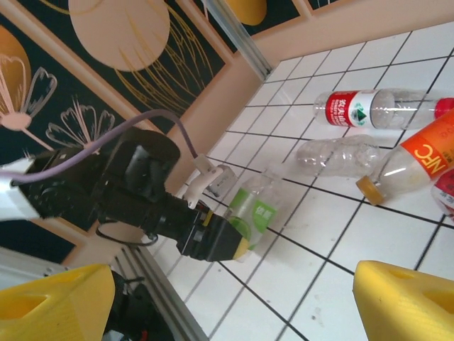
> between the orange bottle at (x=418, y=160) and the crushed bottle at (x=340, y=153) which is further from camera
The crushed bottle.
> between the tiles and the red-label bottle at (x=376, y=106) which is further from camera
The red-label bottle.
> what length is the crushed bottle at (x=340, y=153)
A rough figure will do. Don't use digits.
Fourteen centimetres.
